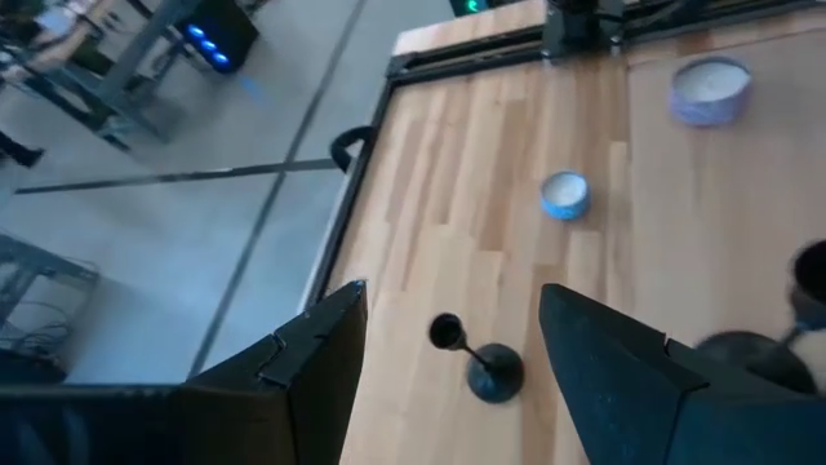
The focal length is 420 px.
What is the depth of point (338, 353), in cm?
8.1
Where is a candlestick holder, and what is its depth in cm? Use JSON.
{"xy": [494, 375], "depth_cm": 48.0}
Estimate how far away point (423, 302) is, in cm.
59.0
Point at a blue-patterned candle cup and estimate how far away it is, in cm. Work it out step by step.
Location: (565, 198)
Endpoints: (565, 171), (565, 220)
Size in pixels = 220 - 171 = 49 px
True size: about 6.8 cm
Distance from the camera = focal length * true size / size in pixels = 420 * 6.8 / 49 = 58.3 cm
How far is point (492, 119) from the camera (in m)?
0.71
